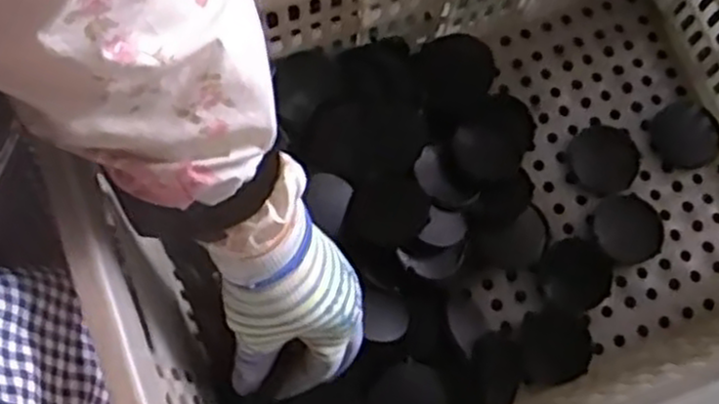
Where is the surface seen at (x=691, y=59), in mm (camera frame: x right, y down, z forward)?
(302, -130, 696)

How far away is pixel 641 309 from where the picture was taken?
0.646m

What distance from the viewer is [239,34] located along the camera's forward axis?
0.334 meters

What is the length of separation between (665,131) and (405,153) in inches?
9.62

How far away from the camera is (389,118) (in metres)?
0.614

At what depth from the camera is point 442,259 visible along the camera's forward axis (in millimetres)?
608

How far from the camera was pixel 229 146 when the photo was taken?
35.8 cm

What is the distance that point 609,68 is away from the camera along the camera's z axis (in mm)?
702

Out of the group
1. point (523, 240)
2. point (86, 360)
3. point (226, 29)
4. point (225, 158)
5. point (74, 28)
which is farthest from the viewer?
point (523, 240)

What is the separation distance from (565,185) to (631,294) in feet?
0.354

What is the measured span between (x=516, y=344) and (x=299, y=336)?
234mm

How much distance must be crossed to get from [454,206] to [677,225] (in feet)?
0.667

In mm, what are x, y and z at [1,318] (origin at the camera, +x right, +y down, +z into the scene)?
(-171, 56, 365)

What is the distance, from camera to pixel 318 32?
60.4 centimetres

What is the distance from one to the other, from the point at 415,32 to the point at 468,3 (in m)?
0.056

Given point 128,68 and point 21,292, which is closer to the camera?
point 128,68

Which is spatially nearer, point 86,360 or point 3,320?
point 3,320

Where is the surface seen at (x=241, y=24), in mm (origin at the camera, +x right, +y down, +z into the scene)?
(-52, -78, 336)

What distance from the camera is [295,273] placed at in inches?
17.18

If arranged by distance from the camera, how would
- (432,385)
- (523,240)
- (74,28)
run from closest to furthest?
1. (74,28)
2. (432,385)
3. (523,240)

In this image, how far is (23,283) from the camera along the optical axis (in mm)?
389
